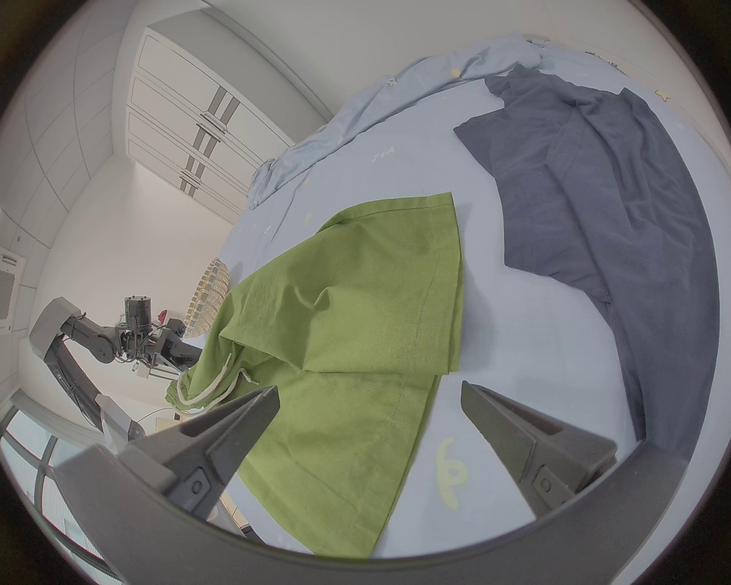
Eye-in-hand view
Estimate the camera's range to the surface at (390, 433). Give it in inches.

The distance between the lens and the surface at (390, 433) is 5.2 inches.

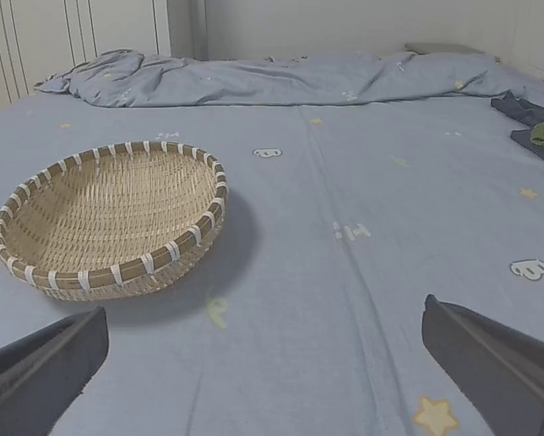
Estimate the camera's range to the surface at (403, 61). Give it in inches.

The distance between the lens and the surface at (403, 61) is 37.9 inches.

